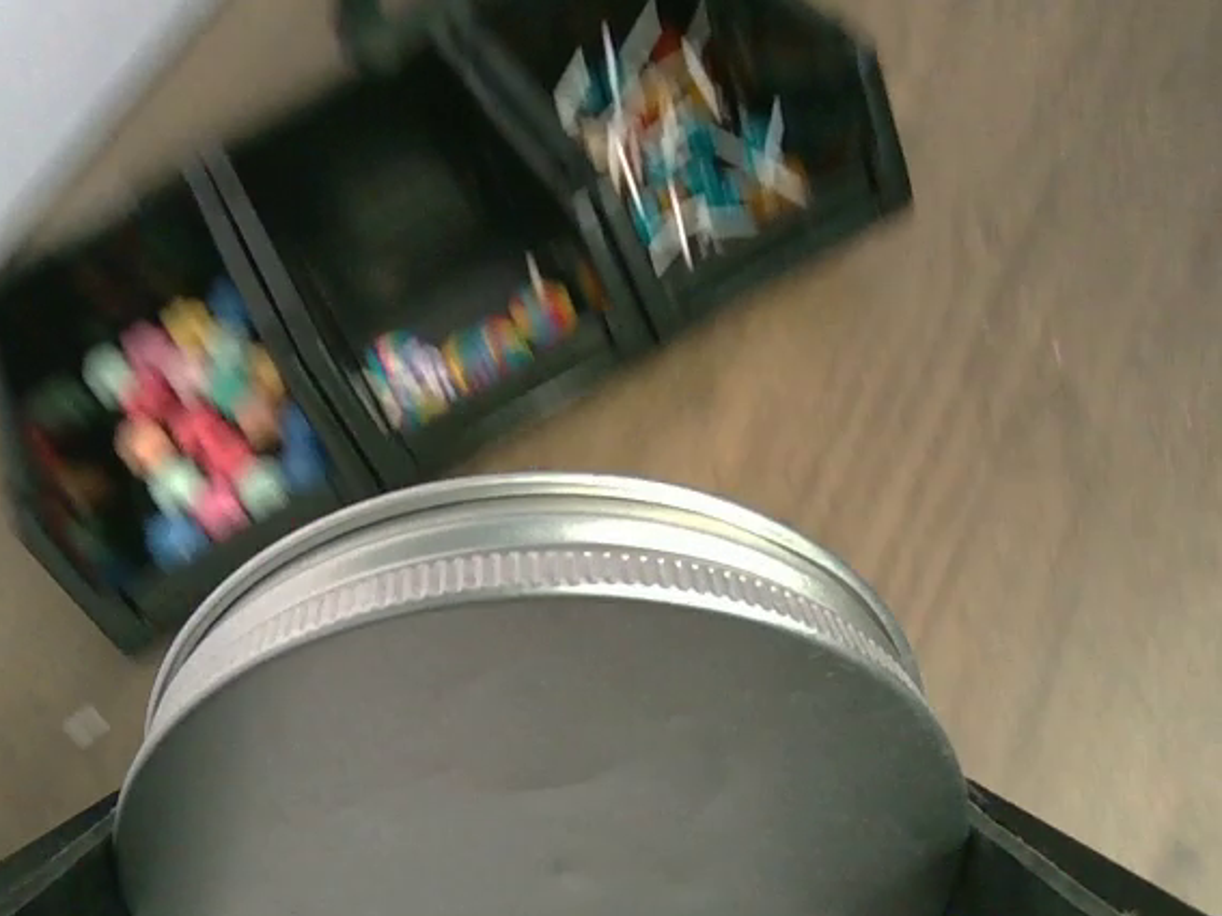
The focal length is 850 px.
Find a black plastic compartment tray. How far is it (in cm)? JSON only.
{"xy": [61, 302], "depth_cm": 38.3}
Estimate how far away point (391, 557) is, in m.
0.066
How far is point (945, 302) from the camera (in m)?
0.348
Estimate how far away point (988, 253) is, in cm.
35.3
